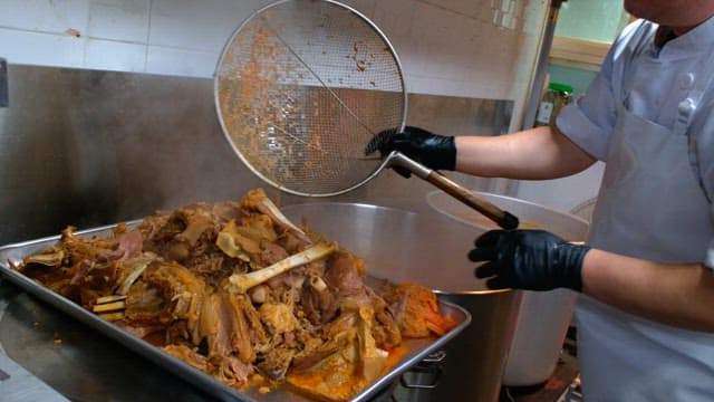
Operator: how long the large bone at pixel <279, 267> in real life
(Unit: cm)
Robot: 18.6 centimetres
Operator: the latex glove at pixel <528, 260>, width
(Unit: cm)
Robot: 9.7 centimetres
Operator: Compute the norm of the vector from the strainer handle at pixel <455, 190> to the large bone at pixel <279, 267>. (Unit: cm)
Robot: 36.4 centimetres
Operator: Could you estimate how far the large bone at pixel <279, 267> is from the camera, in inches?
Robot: 56.2 inches
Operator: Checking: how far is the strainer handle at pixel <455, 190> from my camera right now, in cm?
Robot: 159.4 centimetres
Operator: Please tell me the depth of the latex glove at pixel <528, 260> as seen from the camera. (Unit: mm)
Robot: 1478 millimetres
